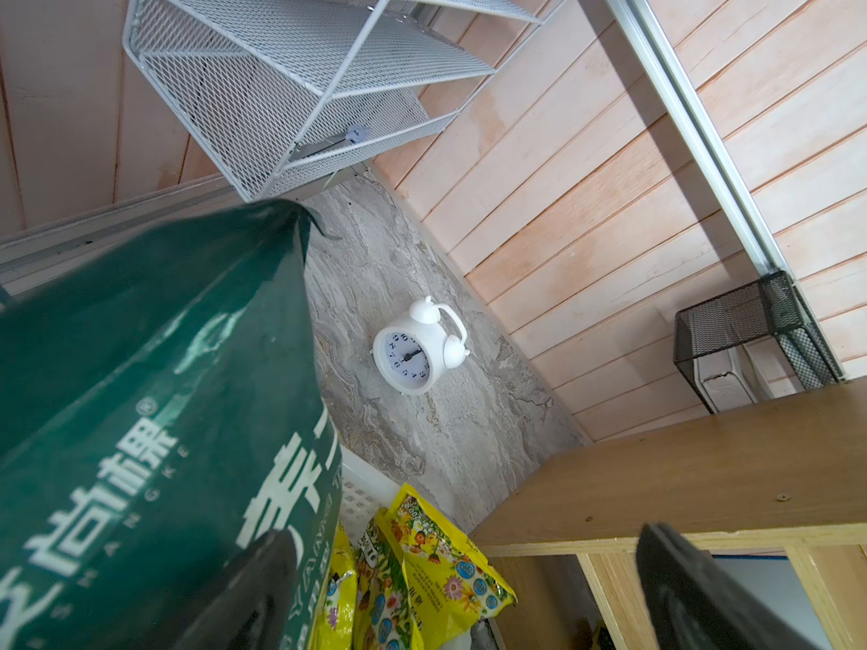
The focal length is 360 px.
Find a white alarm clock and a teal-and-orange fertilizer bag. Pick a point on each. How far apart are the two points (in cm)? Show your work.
White alarm clock: pixel (416, 350), depth ≈ 41.3 cm
Teal-and-orange fertilizer bag: pixel (148, 439), depth ≈ 7.1 cm
Difference across the image ≈ 0.4 cm
Depth difference = 41.3 - 7.1 = 34.2 cm
Total distance = sqrt(difference across the image^2 + depth difference^2) = sqrt(0.4^2 + 34.2^2) = 34.2 cm
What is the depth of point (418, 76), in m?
0.29
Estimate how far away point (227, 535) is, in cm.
8.6
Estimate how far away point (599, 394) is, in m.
0.68
